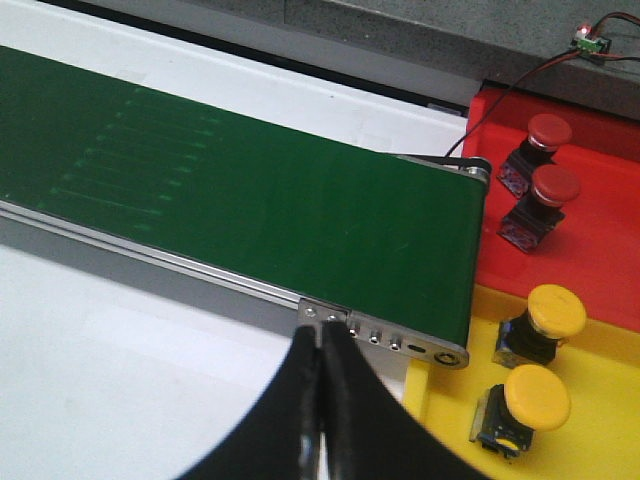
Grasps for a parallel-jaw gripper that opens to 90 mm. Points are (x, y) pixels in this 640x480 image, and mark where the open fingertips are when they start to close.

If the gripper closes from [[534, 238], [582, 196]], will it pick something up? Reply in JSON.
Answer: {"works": true}

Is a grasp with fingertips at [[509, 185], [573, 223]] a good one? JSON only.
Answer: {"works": true}

